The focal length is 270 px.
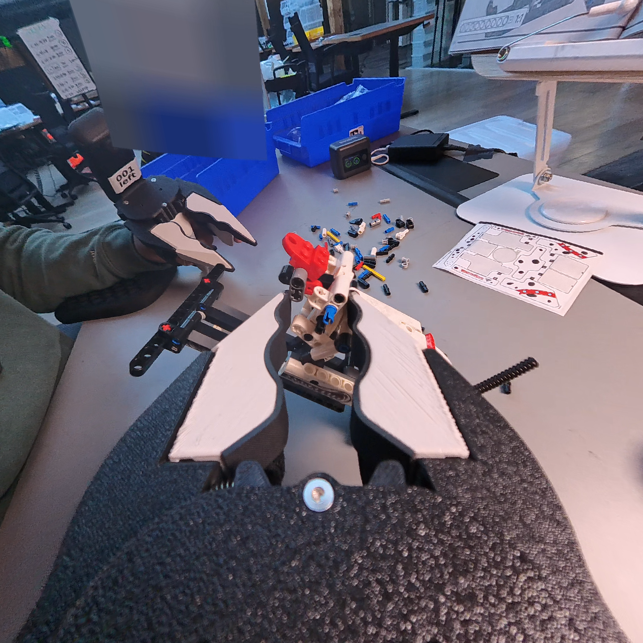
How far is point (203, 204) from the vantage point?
0.32m

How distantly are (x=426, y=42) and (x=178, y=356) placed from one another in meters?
6.71

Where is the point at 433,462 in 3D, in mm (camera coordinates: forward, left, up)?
(62, -26, -32)

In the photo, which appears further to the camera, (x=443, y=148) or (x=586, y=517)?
(x=443, y=148)

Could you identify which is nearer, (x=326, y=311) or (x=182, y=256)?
(x=326, y=311)

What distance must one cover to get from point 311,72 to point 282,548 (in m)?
3.96

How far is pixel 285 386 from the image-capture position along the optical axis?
16.9 cm

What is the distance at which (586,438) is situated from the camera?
183 millimetres

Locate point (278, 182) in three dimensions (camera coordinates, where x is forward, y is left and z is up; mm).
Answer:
(628, 100, 324)

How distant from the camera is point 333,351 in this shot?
0.14m

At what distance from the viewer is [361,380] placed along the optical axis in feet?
0.30

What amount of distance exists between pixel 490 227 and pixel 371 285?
173mm

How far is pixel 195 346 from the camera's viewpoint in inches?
6.48

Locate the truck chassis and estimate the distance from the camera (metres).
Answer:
(323, 334), 0.139 metres

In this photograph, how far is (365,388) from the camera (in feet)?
0.26

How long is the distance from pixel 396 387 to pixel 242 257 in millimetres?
405

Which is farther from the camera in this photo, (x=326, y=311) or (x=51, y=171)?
(x=51, y=171)

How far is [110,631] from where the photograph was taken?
0.122 ft
